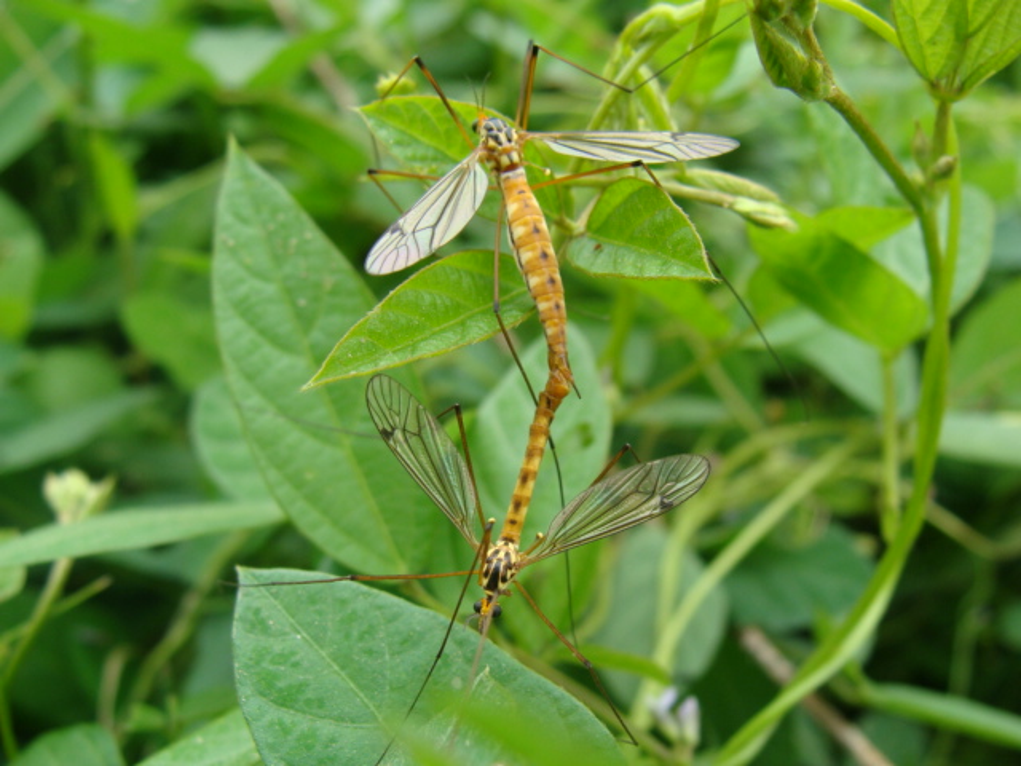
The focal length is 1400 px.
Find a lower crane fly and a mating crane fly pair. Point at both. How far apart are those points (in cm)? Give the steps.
Lower crane fly: pixel (506, 554), depth ~ 9.4 cm
Mating crane fly pair: pixel (547, 297), depth ~ 8.9 cm
Gap across the image ~ 1.7 cm
Depth gap = 9.4 - 8.9 = 0.5 cm
Straight-line distance = sqrt(gap across the image**2 + depth gap**2) = sqrt(1.7**2 + 0.5**2) = 1.8 cm
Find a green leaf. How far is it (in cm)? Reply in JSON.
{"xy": [283, 355], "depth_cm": 9.7}
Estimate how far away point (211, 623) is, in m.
0.124
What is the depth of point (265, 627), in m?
0.081
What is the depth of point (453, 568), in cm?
9.9
